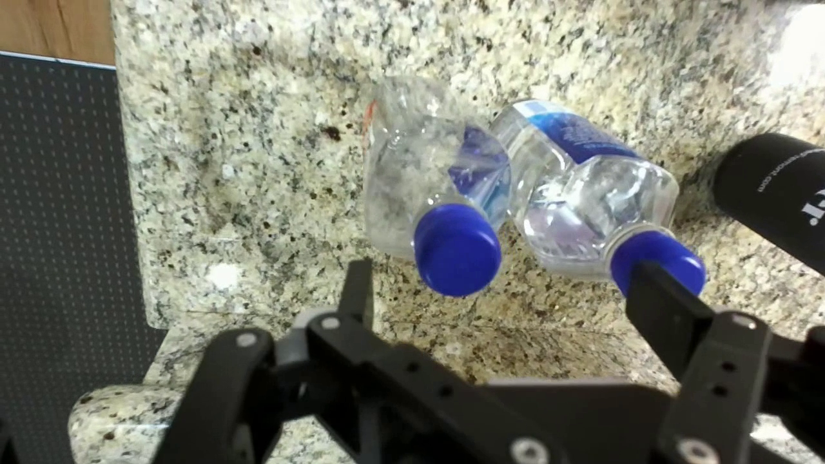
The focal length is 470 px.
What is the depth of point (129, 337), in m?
1.40
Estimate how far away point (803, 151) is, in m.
0.32
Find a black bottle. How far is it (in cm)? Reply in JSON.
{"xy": [769, 182], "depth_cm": 32.2}
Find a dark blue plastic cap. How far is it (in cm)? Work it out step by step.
Pixel: (456, 247)
Edges: (445, 204), (468, 294)
Span in pixels = √((468 - 445)² + (294 - 204)²) = 93 px
Real span ≈ 3.3 cm
Depth = focal length × real span / span in pixels = 470 × 3.3 / 93 = 16.7 cm
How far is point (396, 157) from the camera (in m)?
0.20
